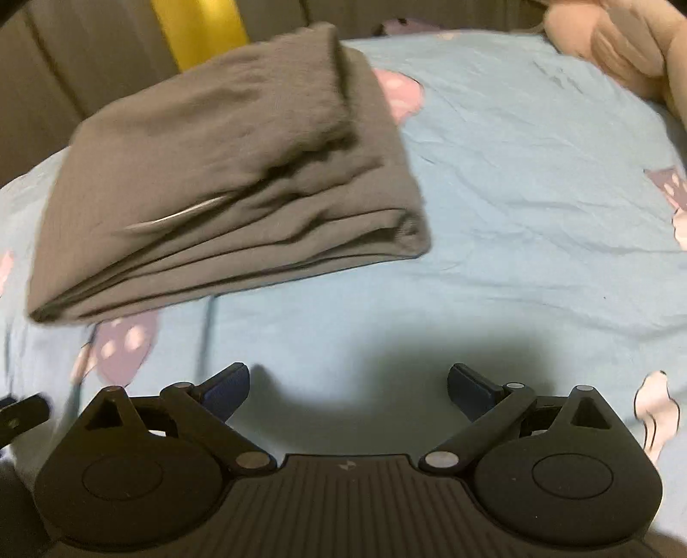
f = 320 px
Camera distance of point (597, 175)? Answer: around 7.4 inches
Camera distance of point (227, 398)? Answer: around 4.1 inches
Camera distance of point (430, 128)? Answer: around 8.7 inches
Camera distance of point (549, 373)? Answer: around 5.4 inches
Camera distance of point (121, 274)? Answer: around 6.4 inches
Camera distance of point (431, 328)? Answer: around 6.2 inches
